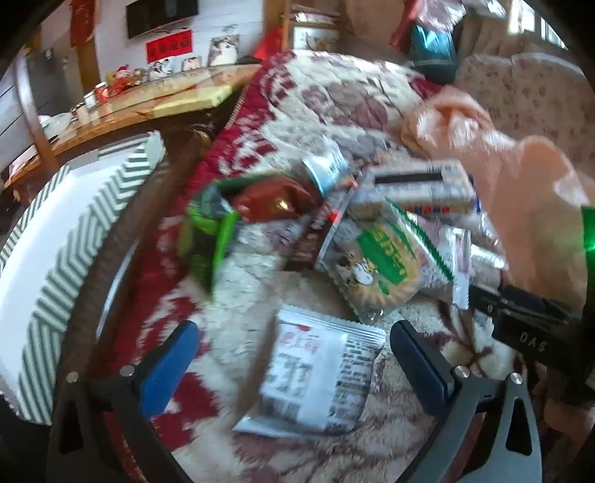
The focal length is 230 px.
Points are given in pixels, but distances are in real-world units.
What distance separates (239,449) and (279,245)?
0.437 ft

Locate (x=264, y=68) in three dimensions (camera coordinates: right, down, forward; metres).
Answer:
(-0.073, -0.448, 0.406)

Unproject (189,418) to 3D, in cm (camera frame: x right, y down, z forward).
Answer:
(-5.9, 9.2, 9.4)

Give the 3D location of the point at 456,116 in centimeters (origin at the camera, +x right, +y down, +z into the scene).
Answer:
(32.0, -27.5, 30.2)

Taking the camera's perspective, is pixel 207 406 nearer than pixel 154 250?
Yes

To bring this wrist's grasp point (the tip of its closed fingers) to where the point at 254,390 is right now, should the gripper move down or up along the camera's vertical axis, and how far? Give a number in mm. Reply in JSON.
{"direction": "down", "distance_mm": 39}

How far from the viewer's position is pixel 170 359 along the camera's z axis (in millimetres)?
75

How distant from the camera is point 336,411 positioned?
8.7 centimetres

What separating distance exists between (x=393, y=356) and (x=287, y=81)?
0.50 metres

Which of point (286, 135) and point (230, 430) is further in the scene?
point (286, 135)

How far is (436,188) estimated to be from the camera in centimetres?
14.6

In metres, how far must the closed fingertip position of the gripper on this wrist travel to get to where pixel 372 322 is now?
0.05

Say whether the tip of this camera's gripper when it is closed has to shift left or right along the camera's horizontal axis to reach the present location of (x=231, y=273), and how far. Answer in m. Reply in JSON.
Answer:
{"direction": "left", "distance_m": 0.044}

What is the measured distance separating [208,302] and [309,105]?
408mm

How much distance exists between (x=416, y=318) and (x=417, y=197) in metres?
0.09

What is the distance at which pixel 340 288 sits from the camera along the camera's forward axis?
136mm

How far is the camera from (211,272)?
5.23 inches

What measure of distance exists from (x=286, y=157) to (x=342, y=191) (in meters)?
0.12

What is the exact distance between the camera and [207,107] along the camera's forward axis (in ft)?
1.35

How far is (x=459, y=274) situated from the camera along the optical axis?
0.14 m

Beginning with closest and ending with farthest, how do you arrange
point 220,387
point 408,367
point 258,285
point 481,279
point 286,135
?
point 408,367 < point 220,387 < point 258,285 < point 481,279 < point 286,135

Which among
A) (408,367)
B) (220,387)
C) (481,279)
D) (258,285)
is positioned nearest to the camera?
(408,367)

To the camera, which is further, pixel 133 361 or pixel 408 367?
pixel 133 361

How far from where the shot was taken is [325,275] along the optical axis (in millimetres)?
155

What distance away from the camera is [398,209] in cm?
13.0

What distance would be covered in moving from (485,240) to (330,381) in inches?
8.12

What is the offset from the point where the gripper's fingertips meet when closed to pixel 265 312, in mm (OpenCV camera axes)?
(-18, 0, 8)
